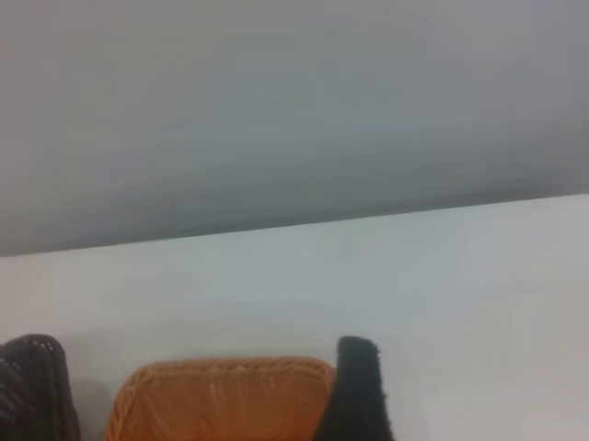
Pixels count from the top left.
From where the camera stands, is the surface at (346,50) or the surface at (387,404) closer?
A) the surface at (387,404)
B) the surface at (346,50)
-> A
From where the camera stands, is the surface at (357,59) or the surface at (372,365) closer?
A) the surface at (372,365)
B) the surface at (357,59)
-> A
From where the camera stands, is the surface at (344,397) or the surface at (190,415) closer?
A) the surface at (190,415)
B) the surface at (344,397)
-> B
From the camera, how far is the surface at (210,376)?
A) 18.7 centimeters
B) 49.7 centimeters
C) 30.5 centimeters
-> B
